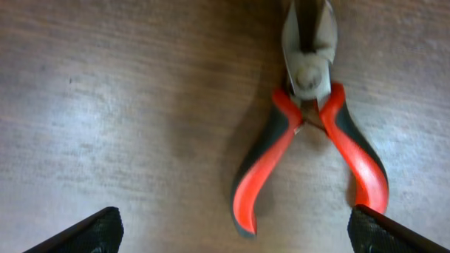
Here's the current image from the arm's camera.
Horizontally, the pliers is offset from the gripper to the right.
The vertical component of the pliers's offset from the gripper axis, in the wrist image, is 7cm up.
